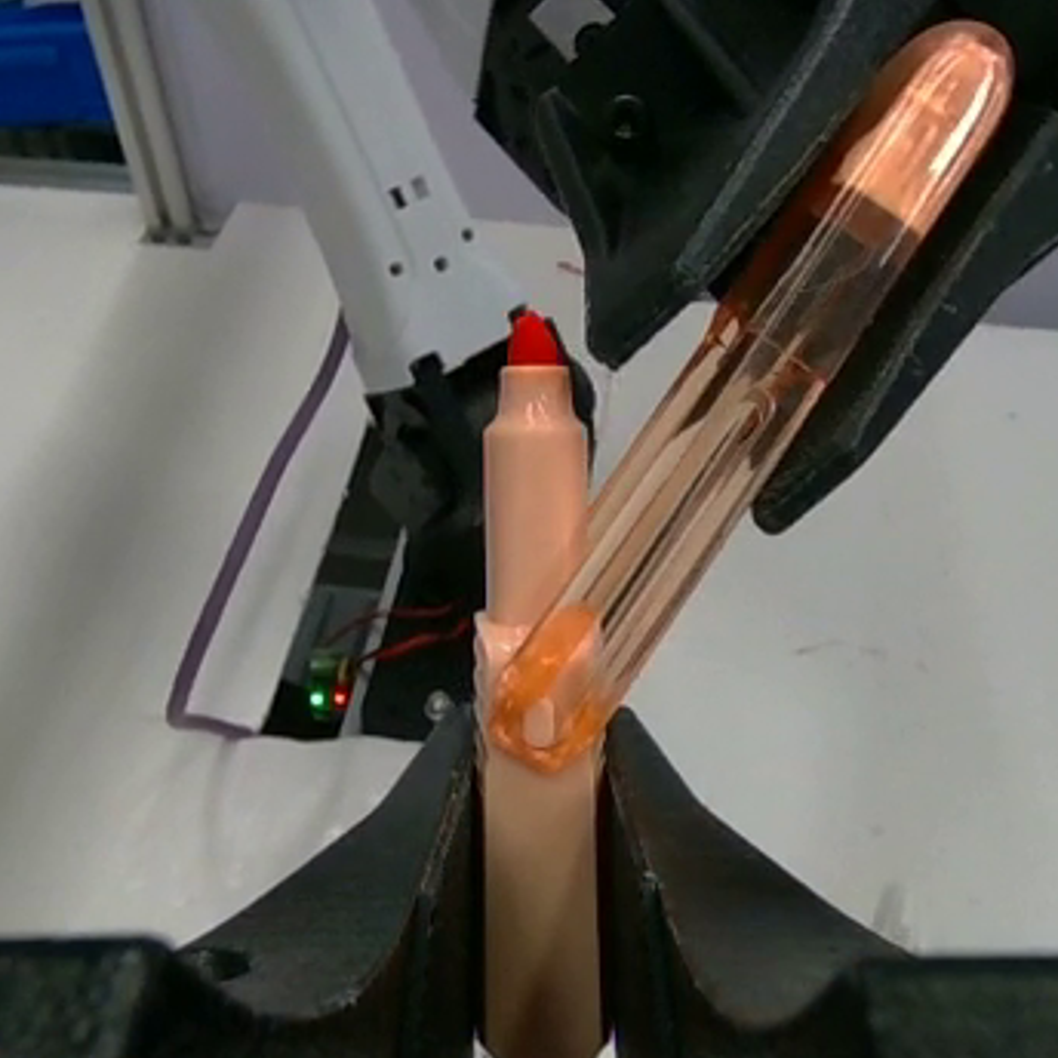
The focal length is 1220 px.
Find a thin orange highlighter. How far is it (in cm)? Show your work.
Location: (810, 293)
Opposite edges: (509, 754), (983, 24)
Apparent span = √((983 − 509)² + (754 − 24)²) = 870 px
Actual span ≈ 8.6 cm
Depth = focal length × actual span ÷ apparent span = 1220 × 8.6 ÷ 870 = 12.1 cm
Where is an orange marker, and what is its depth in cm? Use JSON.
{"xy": [542, 921], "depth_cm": 11.5}
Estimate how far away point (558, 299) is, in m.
0.735
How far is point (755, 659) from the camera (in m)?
0.572
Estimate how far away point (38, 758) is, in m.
0.536
